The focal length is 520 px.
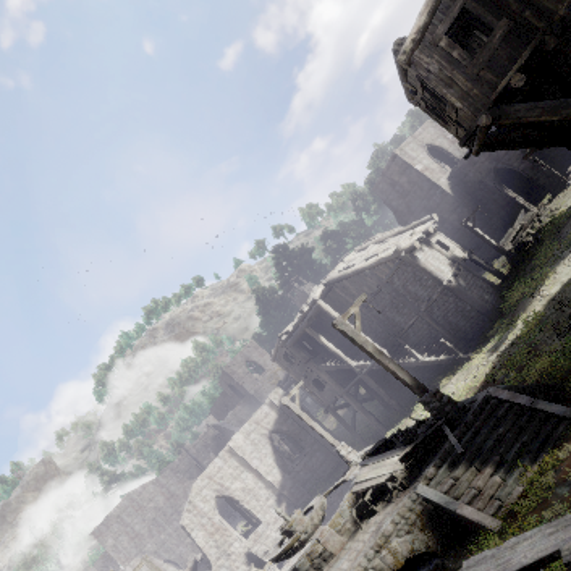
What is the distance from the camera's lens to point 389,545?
12.9 m

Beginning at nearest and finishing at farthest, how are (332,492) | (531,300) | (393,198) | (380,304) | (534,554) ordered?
(534,554) → (332,492) → (531,300) → (380,304) → (393,198)

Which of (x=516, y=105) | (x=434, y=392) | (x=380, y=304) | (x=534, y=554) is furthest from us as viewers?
(x=380, y=304)

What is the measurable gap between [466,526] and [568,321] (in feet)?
35.9

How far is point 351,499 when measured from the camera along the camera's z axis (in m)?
16.5

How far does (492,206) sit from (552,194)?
4166mm

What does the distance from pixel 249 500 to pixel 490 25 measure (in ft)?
107

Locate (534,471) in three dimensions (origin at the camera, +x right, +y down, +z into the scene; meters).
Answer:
(6.05, 4.64, 12.87)

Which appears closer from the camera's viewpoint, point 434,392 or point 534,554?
point 534,554

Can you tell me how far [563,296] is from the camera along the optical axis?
78.2 feet

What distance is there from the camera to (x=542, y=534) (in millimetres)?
5278

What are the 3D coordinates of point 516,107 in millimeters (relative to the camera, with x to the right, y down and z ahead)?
(5564, -4160, 14534)

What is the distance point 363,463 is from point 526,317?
11830mm

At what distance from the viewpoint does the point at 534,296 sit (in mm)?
26841

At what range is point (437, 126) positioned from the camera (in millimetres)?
47763

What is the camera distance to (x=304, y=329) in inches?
1392

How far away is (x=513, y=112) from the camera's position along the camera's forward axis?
14547 mm

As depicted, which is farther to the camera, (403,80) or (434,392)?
(403,80)

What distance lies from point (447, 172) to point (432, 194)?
6.81 ft

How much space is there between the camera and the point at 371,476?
16.1m

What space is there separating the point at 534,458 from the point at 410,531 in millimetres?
3608

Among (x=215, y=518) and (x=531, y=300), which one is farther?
(x=215, y=518)

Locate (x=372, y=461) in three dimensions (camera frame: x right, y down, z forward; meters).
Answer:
(2.85, 5.86, 16.72)
